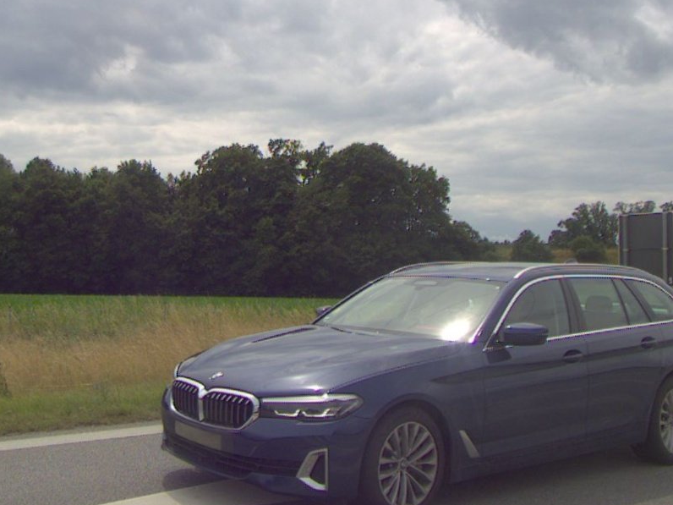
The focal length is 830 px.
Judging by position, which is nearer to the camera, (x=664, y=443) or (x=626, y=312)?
(x=626, y=312)

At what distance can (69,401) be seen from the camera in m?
7.77

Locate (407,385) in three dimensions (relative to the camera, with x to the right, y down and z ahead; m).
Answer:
(0.44, 0.85, 5.73)

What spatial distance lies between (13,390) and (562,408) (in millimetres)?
5344

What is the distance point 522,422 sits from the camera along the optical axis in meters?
5.90

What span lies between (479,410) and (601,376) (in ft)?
4.38

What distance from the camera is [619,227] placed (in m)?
20.8

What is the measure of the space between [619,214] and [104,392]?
50.1ft

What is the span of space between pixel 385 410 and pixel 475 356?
0.68m

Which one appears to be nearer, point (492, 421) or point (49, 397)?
point (492, 421)

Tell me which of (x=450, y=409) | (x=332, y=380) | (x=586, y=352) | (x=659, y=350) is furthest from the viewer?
(x=659, y=350)

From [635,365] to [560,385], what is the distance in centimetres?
99

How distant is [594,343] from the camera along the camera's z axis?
6315 millimetres

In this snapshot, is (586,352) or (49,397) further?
(49,397)

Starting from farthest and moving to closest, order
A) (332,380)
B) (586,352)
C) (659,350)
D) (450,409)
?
(659,350) → (586,352) → (332,380) → (450,409)

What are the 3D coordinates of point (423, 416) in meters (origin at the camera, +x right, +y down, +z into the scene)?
(0.51, 0.98, 5.40)

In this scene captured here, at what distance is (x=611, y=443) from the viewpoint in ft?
23.7

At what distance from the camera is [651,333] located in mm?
7086

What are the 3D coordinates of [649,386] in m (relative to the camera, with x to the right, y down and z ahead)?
(2.31, 0.98, 6.95)

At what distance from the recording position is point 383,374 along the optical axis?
5.82 meters

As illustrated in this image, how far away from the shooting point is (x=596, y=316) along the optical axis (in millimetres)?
6438

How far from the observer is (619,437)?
290 inches

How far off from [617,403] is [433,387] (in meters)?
1.68
